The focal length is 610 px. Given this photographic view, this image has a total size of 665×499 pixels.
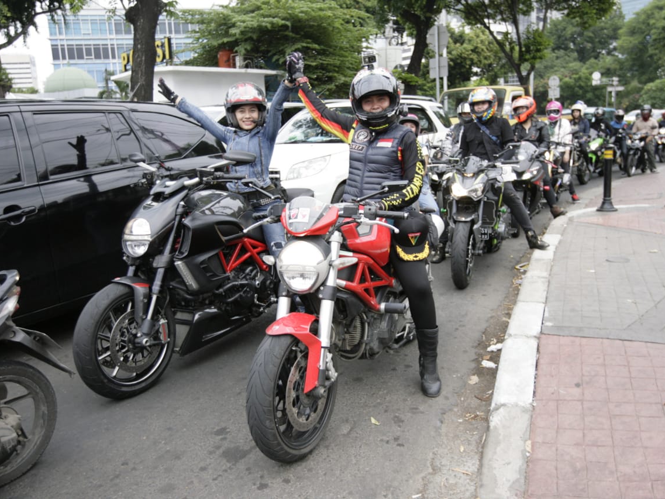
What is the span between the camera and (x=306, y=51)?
20832 millimetres

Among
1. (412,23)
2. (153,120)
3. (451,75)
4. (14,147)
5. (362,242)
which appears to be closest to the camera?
(362,242)

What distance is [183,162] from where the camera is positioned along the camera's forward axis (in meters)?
5.78

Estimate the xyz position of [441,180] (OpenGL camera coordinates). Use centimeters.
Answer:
(158, 100, -877)

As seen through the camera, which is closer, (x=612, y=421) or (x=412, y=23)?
(x=612, y=421)

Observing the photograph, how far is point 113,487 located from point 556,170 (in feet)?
30.4

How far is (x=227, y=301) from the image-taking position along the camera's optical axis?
14.5 ft

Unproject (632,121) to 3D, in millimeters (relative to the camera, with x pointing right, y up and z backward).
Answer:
(10862, 4636, -21859)

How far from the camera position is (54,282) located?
4.60m

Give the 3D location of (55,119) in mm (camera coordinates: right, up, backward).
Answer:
(-2233, 1046, -4885)

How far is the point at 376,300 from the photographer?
3774 millimetres

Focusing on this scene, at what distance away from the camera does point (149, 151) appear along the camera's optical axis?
552 centimetres

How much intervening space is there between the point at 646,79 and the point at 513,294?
3010 inches

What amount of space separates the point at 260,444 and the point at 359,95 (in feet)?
7.15

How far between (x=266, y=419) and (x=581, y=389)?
206cm

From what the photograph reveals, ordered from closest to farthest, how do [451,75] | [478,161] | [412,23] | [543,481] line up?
1. [543,481]
2. [478,161]
3. [412,23]
4. [451,75]

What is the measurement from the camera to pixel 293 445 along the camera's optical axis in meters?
3.16

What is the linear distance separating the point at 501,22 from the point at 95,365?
28156 millimetres

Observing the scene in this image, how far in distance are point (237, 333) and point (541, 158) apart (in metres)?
5.39

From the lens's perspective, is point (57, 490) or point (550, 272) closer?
point (57, 490)

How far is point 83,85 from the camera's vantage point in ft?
191

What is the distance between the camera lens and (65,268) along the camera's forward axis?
15.3 ft

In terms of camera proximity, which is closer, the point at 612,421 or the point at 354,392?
the point at 612,421
